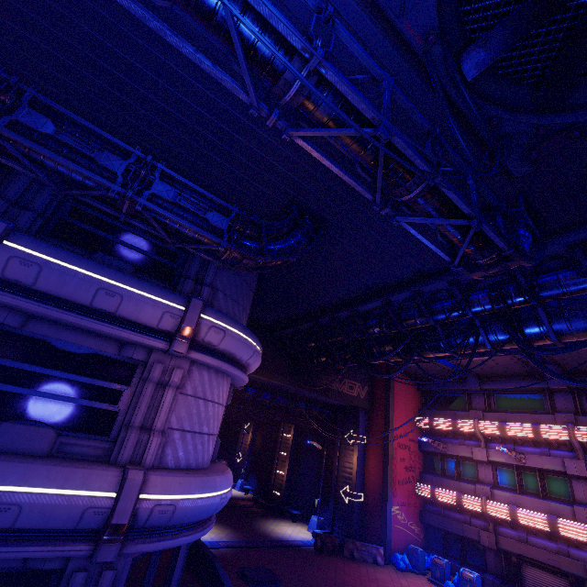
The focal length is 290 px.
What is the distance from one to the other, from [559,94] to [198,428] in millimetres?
11567

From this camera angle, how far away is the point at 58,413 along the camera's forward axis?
746 cm

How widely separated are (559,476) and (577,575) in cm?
442

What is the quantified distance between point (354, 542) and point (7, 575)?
18994 millimetres

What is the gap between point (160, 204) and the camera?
689cm

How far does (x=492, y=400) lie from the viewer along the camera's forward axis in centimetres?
2133

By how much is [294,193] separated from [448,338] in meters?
8.35

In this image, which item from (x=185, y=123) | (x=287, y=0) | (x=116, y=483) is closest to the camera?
(x=287, y=0)

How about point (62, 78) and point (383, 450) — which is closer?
point (62, 78)

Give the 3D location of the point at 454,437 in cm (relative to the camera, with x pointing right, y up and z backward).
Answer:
(1220, -1088, -2225)

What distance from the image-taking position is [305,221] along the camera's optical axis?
9.71m

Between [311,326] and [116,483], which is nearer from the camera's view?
[116,483]

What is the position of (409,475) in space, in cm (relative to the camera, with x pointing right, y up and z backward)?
(877, -1376, -2219)

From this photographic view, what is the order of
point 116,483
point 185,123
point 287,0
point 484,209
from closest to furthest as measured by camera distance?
point 287,0 < point 116,483 < point 185,123 < point 484,209

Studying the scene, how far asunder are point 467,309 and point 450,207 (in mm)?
7160

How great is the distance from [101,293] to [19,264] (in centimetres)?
172

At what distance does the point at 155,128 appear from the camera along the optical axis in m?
7.79

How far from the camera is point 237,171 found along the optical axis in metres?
8.59

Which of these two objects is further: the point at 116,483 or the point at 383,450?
the point at 383,450

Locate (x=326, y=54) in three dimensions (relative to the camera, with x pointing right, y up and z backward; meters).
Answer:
(0.41, 3.01, -3.70)

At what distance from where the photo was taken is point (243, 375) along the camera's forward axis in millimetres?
10828

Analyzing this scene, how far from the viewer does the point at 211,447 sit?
10.1 m

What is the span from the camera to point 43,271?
7.05 meters
